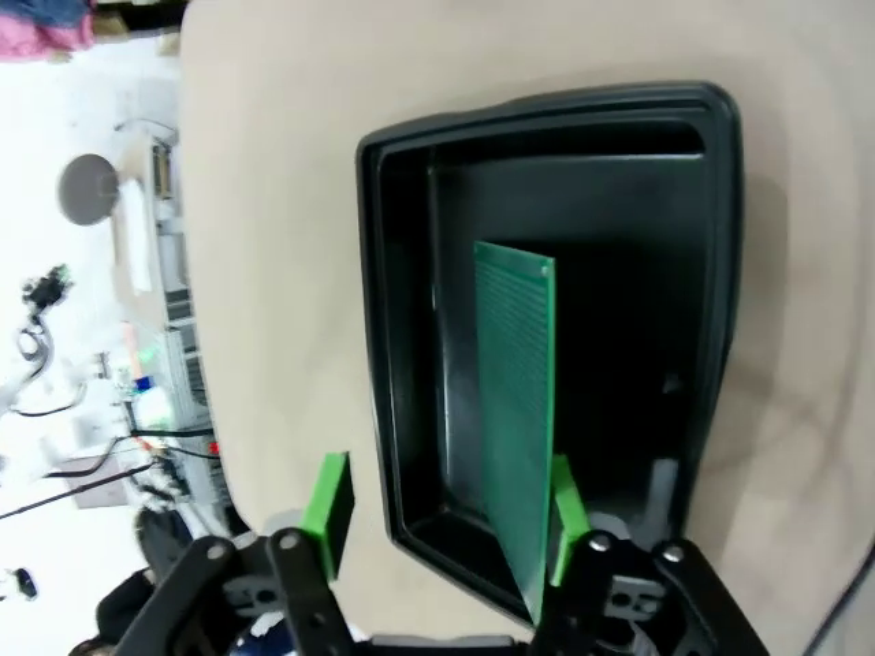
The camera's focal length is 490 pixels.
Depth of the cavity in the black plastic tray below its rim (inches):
1.1 inches
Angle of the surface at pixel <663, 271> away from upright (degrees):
89°
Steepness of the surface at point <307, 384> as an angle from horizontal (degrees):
0°
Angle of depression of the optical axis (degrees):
43°
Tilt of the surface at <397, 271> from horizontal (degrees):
85°
